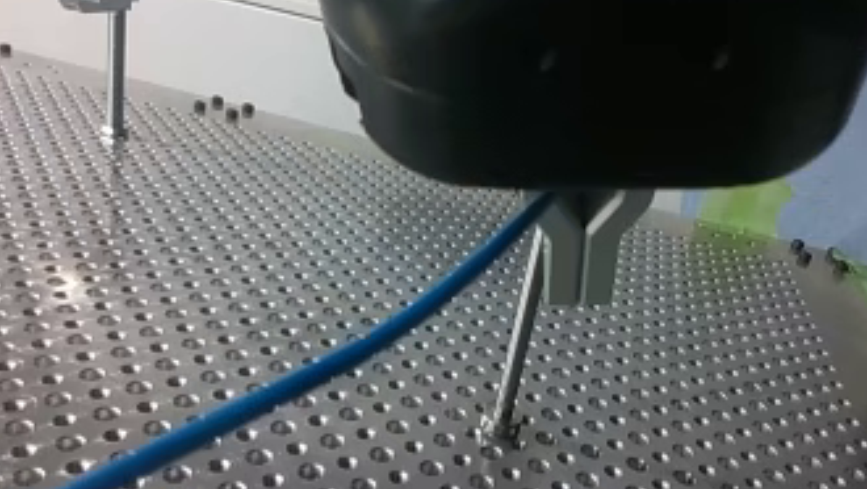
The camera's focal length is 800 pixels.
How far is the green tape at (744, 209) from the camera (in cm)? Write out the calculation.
Real size ≈ 7.3 cm
Edge pixels: (700, 207), (781, 207)
Size in pixels = 781 - 700 = 81 px
Depth = focal length · real size / size in pixels = 800 · 7.3 / 81 = 72.1 cm
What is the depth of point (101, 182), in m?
0.499
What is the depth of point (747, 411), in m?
0.398
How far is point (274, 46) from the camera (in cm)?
116.5
